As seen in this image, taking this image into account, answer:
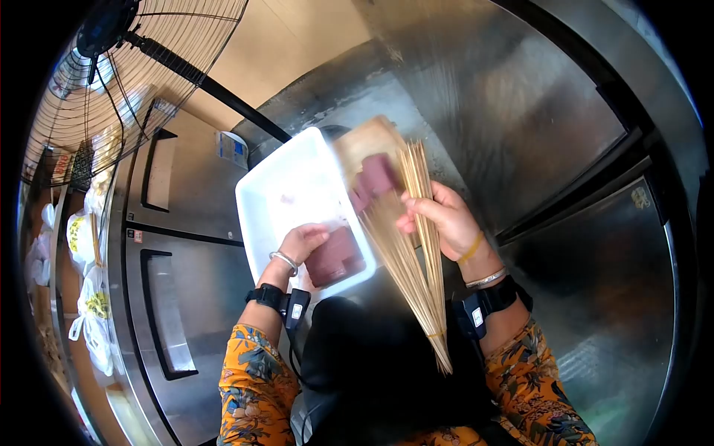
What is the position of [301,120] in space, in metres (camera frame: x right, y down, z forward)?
(-0.332, -0.553, 1.045)

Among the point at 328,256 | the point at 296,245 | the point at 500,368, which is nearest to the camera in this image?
the point at 500,368

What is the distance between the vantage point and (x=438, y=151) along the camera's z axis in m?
0.880

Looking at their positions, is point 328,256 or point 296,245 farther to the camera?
point 328,256

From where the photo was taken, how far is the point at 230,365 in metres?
0.234

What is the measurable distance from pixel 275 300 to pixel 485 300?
301 mm

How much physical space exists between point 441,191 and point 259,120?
1.911 ft

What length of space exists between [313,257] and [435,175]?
2.001 feet

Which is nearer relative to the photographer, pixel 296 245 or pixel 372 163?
pixel 372 163

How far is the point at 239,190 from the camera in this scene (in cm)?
51.7

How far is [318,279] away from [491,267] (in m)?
0.335

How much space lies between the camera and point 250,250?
19.15 inches

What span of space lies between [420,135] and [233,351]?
0.919 metres

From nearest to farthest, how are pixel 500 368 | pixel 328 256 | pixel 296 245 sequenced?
pixel 500 368
pixel 296 245
pixel 328 256

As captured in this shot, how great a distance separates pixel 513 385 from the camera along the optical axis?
198mm

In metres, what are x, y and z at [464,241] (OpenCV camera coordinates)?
(0.113, 0.015, 0.247)

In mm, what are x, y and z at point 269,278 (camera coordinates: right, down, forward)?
(-156, 80, 341)

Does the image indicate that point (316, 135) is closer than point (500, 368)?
No

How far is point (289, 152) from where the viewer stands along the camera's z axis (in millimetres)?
482

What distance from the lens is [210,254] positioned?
599 millimetres

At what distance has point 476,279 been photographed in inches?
10.16

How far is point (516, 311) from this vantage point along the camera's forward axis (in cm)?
23.5

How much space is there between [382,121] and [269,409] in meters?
0.626
